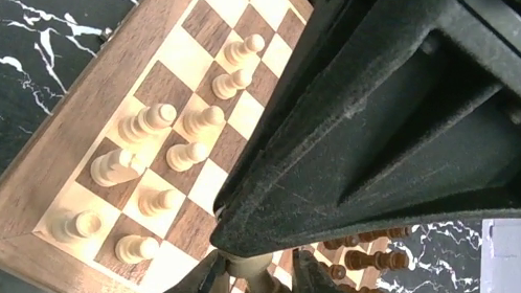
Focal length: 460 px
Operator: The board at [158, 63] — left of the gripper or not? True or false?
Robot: True.
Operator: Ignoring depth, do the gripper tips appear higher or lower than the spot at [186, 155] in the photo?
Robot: Lower.
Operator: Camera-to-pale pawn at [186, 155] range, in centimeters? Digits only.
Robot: 26.2
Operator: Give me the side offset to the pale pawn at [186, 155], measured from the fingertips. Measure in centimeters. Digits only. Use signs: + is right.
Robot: -4.5
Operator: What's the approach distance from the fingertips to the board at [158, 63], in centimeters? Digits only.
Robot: 16.1
